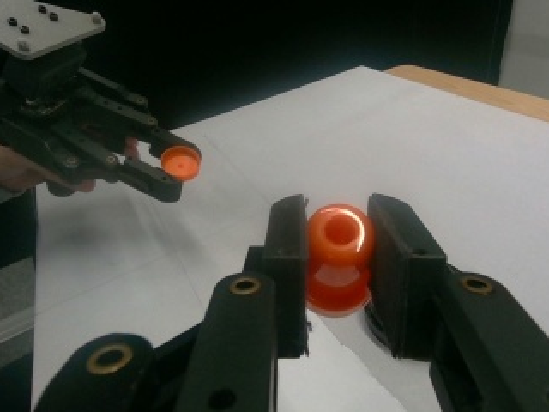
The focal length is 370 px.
Query: Before the grasp: does the orange cap @ <180, 157> fit within a 0.044 m grip aperture?
Result: yes
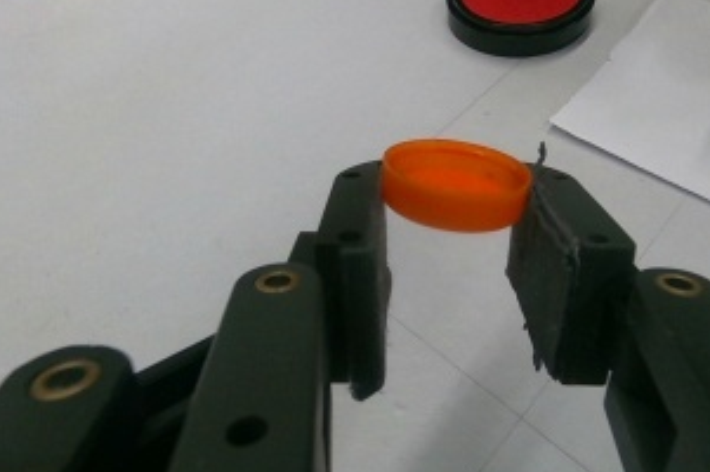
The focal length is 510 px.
Query: Before the grasp: does the small round orange plastic cap @ <451, 166> fit within a 0.05 m grip aperture?
Result: yes
